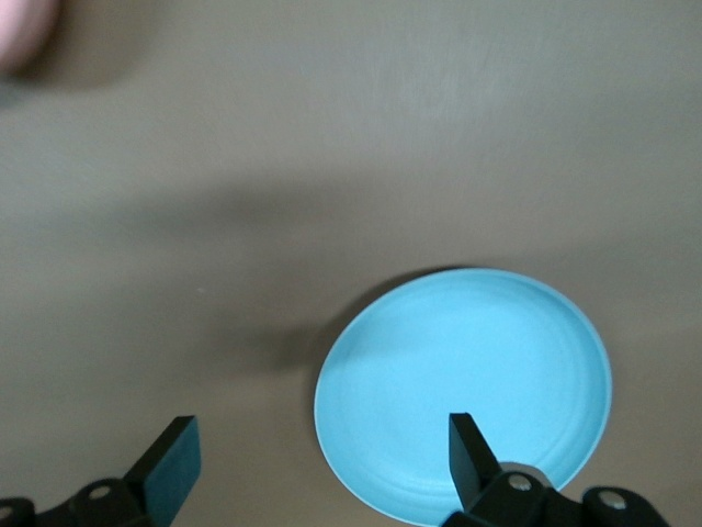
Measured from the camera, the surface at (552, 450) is 31.0 cm away.
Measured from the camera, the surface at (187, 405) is 30.5 cm away.
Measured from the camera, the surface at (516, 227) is 27.4 cm away.
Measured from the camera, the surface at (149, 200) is 26.6 cm away.
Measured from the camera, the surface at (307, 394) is 30.4 cm away.
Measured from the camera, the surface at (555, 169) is 26.4 cm away.
